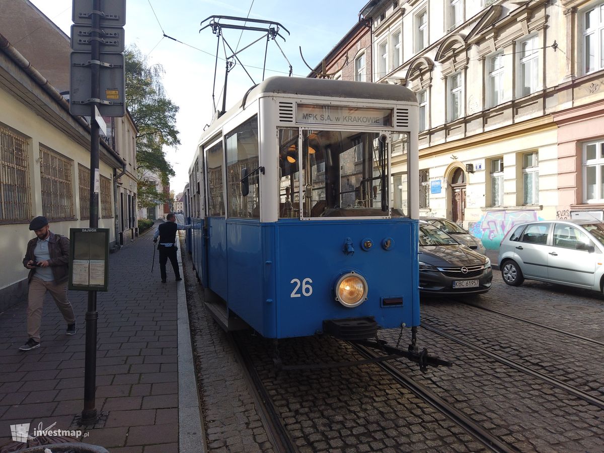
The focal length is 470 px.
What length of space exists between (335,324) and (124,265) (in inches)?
491

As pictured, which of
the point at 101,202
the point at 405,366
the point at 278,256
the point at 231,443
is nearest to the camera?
the point at 231,443

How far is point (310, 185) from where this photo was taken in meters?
4.45

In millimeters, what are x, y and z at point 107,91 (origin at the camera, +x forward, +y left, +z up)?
(4012, 1651, 1150)

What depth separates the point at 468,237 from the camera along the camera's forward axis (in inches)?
475

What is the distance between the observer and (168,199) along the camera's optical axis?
47.5 m

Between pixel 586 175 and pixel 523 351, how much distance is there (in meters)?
11.6

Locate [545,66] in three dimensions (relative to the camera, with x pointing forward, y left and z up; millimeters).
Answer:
(15852, -8183, 5390)

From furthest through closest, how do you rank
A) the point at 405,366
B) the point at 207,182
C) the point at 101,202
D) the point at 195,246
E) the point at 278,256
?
the point at 101,202 → the point at 195,246 → the point at 207,182 → the point at 405,366 → the point at 278,256

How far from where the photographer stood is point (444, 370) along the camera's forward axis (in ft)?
16.7

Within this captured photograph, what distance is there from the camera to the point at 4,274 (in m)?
8.25

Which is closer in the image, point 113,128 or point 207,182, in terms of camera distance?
point 207,182

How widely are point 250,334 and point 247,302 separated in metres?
1.75

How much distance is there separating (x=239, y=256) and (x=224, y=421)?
1833 mm

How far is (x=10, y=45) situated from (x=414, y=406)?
23.7 feet

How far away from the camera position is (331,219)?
449cm

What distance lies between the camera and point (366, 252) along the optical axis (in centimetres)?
455

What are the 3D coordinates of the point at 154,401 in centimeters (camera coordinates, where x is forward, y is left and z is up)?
(424, 133, -157)

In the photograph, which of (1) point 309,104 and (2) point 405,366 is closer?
(1) point 309,104

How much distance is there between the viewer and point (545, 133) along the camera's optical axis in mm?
16047

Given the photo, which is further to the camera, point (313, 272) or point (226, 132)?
point (226, 132)

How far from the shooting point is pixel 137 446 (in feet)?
11.3

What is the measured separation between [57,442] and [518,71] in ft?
60.7
